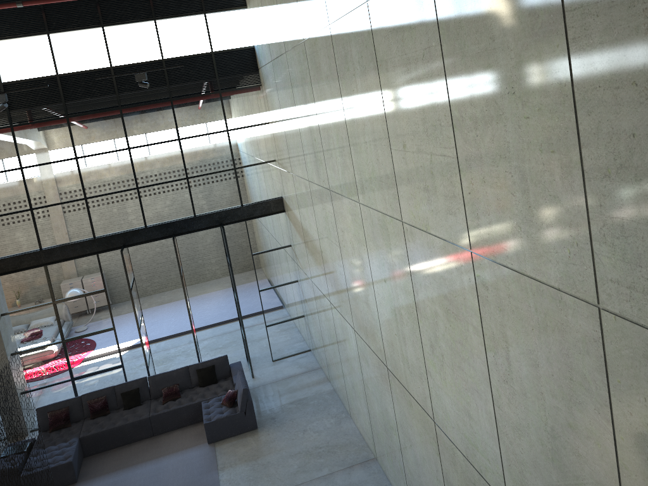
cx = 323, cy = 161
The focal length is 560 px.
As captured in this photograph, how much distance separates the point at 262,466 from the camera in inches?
373

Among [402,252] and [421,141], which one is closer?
[421,141]

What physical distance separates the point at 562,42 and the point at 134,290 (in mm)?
11429

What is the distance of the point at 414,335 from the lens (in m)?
6.17

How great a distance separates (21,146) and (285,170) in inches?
216

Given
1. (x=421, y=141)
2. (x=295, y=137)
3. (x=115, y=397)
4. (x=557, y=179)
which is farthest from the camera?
(x=115, y=397)

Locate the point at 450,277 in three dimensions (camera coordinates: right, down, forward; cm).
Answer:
(113, 103, 496)

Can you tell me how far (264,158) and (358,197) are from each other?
5.99m

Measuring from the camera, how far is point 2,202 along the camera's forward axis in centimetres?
1150

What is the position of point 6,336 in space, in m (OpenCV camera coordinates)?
(-6.69, 3.69, 11.70)

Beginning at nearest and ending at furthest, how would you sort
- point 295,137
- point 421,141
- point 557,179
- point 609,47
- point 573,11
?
point 609,47 < point 573,11 < point 557,179 < point 421,141 < point 295,137

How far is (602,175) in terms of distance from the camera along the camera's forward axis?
9.55 ft

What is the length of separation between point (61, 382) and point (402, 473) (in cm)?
804

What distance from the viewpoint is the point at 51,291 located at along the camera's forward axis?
11849 mm

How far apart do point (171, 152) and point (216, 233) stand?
28.7 feet

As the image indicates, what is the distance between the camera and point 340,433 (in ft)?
32.8

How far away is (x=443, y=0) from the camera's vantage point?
412 centimetres

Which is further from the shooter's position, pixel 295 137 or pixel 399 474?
pixel 295 137

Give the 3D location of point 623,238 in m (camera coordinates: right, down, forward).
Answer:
(1.54, 0.39, 2.86)

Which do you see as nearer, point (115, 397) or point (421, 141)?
point (421, 141)

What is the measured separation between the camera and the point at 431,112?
469 cm

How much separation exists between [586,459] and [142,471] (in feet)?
28.9

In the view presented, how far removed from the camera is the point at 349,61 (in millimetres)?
6459
